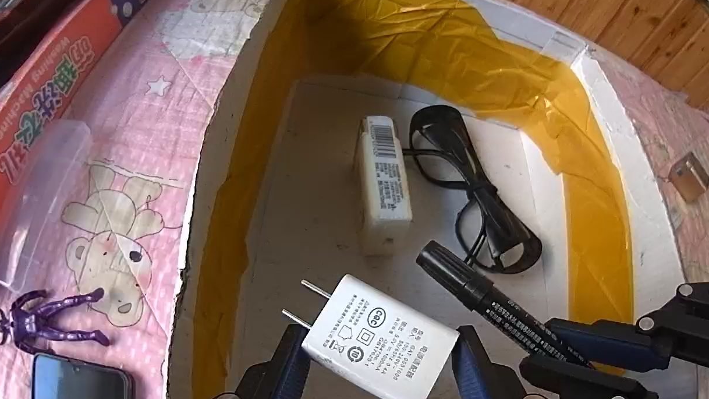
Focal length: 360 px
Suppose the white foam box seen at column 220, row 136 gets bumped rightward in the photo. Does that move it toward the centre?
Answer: Yes
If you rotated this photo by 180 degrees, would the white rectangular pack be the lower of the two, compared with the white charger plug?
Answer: Yes
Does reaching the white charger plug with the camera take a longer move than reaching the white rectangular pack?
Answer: No
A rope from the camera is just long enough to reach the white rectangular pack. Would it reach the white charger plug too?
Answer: Yes
